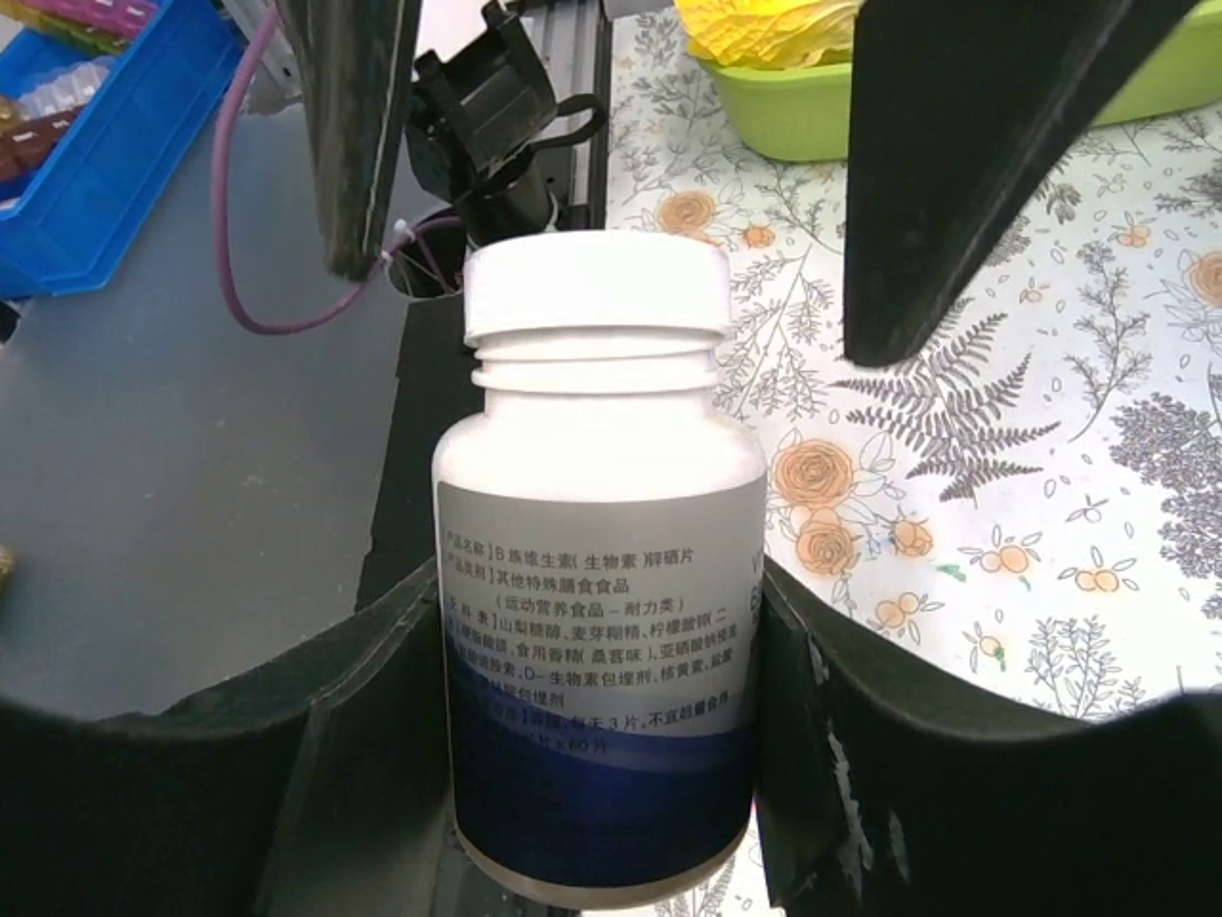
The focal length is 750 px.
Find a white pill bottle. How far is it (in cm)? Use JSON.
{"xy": [600, 497], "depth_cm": 9.3}
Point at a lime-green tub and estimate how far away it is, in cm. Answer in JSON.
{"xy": [787, 113], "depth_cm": 45.1}
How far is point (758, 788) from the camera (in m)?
0.127
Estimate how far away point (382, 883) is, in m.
0.091
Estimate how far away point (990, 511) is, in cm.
34.8
